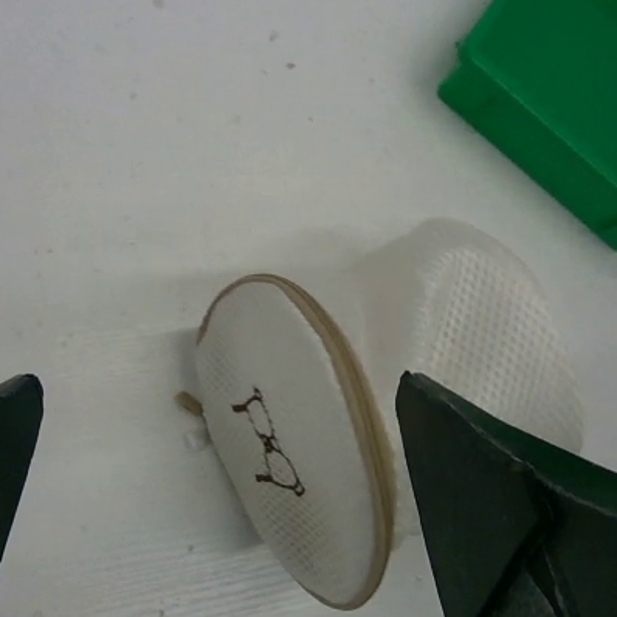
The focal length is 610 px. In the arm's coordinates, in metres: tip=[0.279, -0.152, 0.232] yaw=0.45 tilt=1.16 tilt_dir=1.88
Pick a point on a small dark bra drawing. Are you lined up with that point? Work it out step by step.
Small dark bra drawing: pixel (279, 472)
Where the gripper would land, going straight down: (128, 433)
Gap right in the image ≈ 0.064 m
Gap up in the image ≈ -0.022 m
Image right, in the arm's axes = (cos(yaw), sin(yaw)) = (cos(0.45), sin(0.45)) = (0.900, 0.435)
Image up, in the arm's axes = (-sin(yaw), cos(yaw)) = (-0.435, 0.900)
Move = gap right × image right + gap up × image up = 0.064 × (0.900, 0.435) + (-0.022) × (-0.435, 0.900) = (0.067, 0.008) m
Goal = tip + move = (0.279, -0.152) + (0.067, 0.008) = (0.346, -0.144) m
Distance to move = √(0.067² + 0.008²) = 0.067 m
Lined up (within 0.02 m)? 0.067 ≥ 0.02, so no
